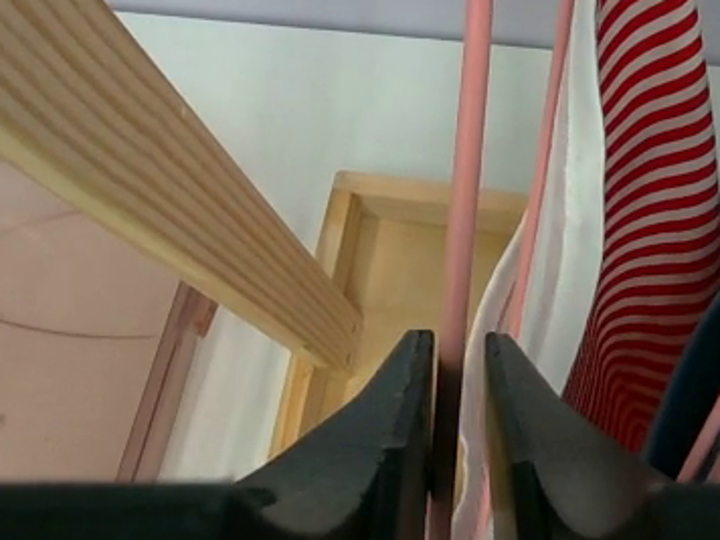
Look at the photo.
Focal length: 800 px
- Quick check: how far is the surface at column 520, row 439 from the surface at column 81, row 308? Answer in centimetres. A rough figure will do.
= 58
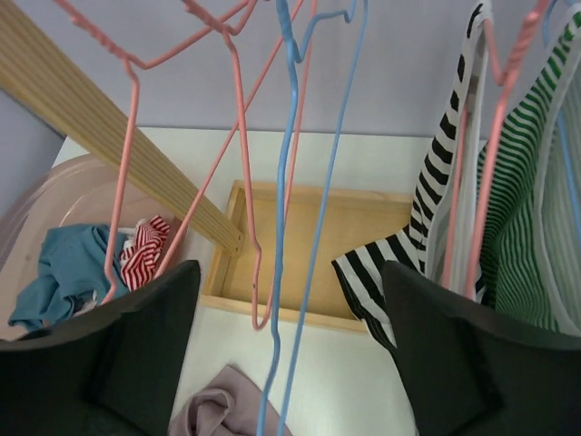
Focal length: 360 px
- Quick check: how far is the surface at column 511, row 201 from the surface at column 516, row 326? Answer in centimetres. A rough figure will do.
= 37
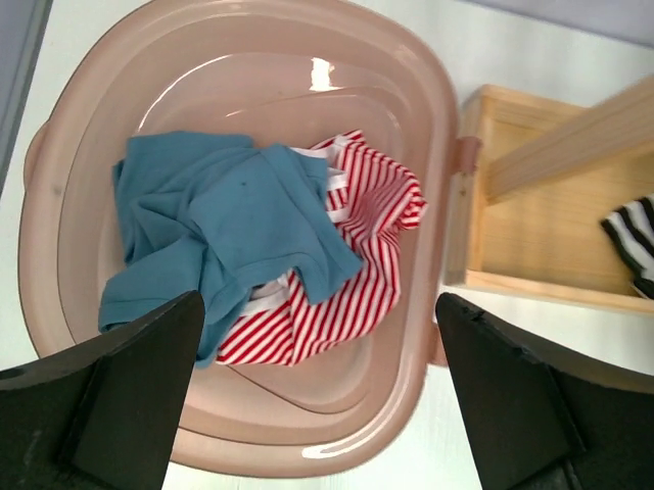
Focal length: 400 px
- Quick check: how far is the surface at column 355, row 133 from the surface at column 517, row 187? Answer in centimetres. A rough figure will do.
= 17
